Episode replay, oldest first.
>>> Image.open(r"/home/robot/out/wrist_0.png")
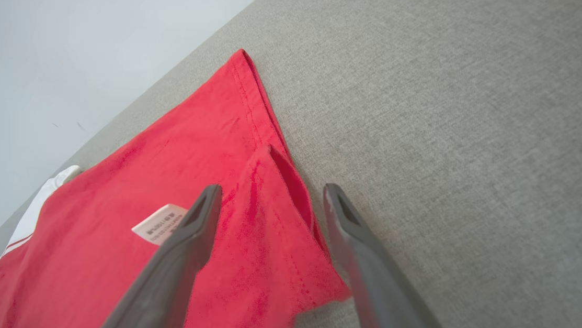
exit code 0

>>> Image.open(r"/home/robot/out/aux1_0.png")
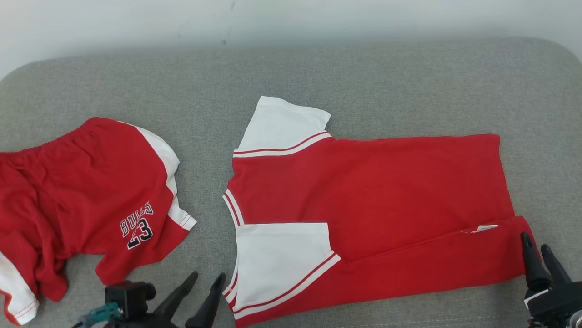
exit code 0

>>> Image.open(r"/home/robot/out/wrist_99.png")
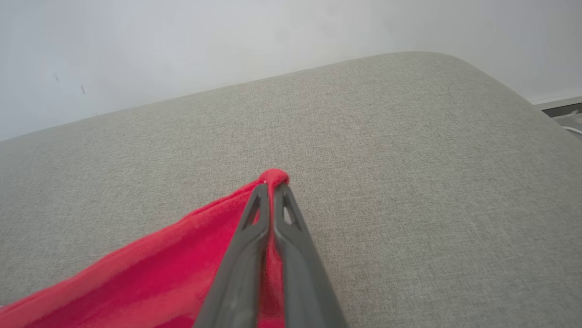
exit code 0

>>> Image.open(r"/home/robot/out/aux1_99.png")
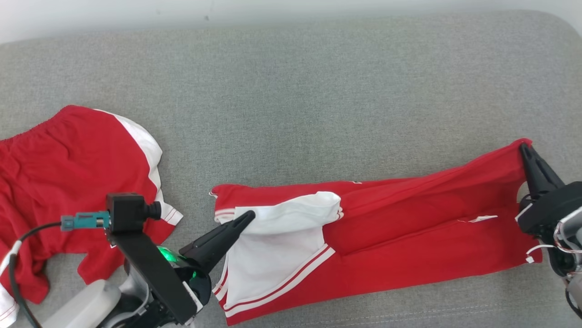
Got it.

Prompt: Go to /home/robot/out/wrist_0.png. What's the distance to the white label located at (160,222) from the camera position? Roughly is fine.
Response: 13 centimeters

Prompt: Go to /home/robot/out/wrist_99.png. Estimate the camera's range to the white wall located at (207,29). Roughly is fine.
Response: 44 centimeters

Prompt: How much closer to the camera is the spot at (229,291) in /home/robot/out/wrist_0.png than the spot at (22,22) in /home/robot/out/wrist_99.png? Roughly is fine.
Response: 27 centimeters

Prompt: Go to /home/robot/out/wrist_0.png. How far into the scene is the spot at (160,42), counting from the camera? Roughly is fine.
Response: 50 centimeters

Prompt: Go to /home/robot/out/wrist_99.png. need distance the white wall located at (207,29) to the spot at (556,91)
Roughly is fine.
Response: 72 centimeters

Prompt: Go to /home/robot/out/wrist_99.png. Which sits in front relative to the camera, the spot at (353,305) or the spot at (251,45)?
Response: the spot at (353,305)

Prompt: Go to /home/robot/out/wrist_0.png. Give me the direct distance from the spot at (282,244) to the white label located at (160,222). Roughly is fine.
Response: 6 centimeters

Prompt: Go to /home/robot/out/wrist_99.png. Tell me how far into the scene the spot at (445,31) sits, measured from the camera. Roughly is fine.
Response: 47 centimeters

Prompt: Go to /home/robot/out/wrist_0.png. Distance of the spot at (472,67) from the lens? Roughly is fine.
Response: 14 centimeters

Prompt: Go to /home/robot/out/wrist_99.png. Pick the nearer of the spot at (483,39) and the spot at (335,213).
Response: the spot at (335,213)

